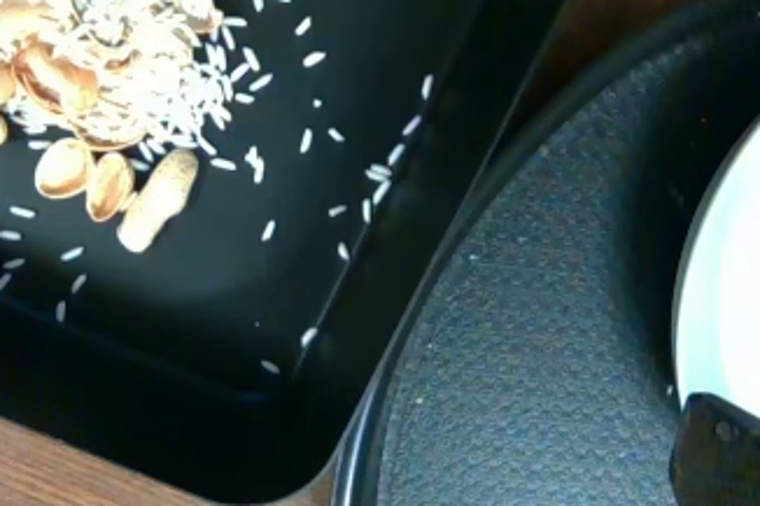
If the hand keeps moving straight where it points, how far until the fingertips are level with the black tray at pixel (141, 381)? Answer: ~0.099 m
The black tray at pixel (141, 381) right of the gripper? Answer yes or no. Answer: no
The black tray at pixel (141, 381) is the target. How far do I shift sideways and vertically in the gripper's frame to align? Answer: 0.049 m to the left and 0.078 m down
